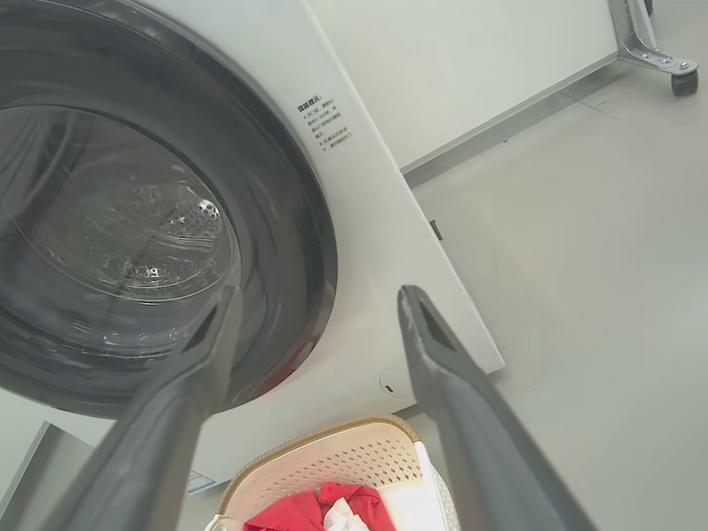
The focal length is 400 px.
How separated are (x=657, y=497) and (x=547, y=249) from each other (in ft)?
1.403

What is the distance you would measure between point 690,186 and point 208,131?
74.5 cm

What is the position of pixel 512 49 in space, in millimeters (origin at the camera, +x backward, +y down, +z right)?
(-917, -477, 349)

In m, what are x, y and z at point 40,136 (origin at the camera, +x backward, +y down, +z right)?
(-0.357, -0.121, -0.293)

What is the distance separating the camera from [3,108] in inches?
12.65

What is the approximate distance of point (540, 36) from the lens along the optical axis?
90.6cm

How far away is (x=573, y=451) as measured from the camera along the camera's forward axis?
476 mm

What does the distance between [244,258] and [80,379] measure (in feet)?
0.969

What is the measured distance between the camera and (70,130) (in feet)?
1.179

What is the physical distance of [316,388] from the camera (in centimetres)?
56.3

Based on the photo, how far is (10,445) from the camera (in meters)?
0.937

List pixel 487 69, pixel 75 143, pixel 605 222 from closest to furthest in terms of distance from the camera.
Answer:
pixel 75 143 → pixel 605 222 → pixel 487 69

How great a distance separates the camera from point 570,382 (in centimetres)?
53.8

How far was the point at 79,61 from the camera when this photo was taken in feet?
0.995

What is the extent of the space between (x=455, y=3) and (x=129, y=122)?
2.534 feet

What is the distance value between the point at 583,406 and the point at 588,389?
2.5 cm

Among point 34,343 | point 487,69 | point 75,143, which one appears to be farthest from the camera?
point 487,69

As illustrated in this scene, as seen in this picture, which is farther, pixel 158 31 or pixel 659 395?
pixel 659 395

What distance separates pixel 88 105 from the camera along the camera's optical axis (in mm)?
335

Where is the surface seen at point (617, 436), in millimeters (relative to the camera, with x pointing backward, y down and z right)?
(-464, 200, 309)

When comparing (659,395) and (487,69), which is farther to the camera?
(487,69)

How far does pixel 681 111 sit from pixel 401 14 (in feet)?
1.934

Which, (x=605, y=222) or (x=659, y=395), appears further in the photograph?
(x=605, y=222)
